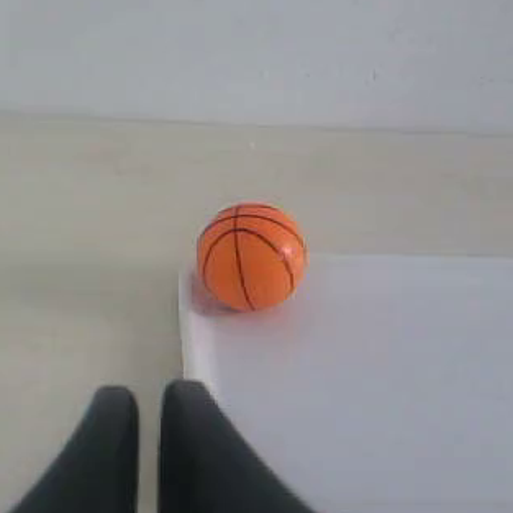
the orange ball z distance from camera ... 42cm
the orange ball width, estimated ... 6cm
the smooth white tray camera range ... 38cm
